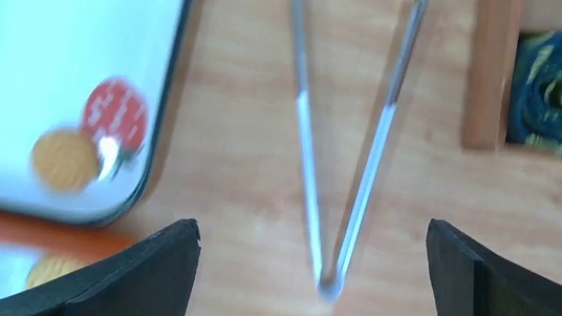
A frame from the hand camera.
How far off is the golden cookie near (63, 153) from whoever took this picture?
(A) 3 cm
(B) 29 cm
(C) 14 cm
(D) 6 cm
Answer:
(B)
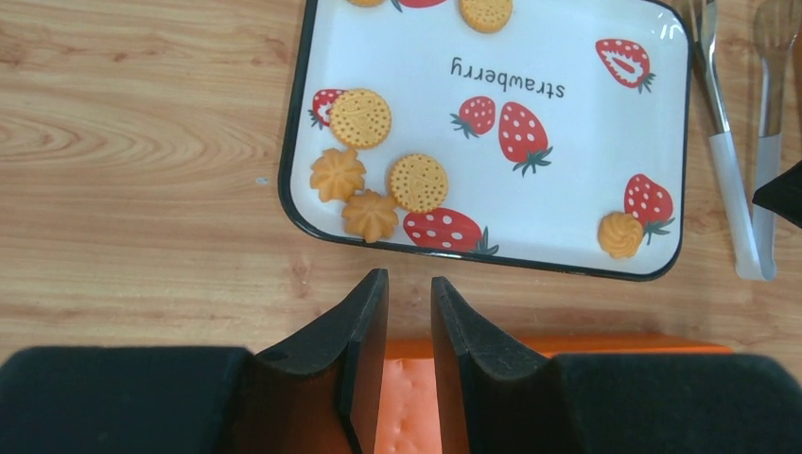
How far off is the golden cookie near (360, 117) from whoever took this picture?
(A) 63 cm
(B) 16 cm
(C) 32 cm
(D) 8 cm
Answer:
(C)
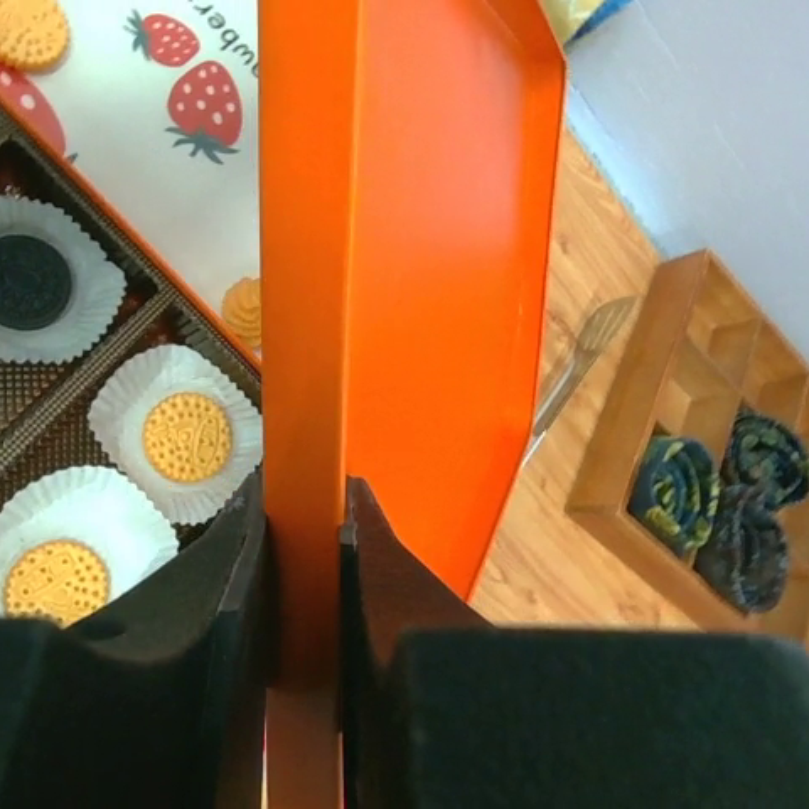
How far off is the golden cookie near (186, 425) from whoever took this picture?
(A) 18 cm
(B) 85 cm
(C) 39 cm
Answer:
(C)
